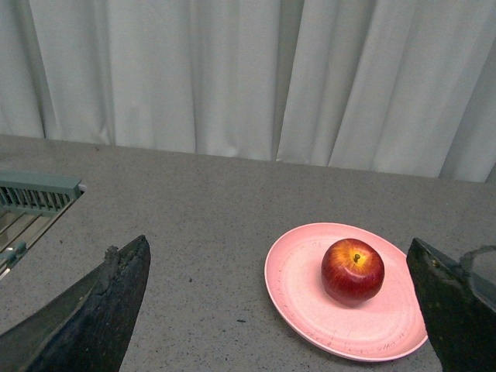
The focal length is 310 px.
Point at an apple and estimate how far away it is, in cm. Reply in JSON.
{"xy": [352, 270], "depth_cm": 38.2}
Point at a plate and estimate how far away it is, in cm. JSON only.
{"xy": [381, 329], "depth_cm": 38.2}
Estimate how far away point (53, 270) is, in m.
0.442
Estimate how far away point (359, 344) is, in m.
0.365
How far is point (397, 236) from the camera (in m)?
0.549
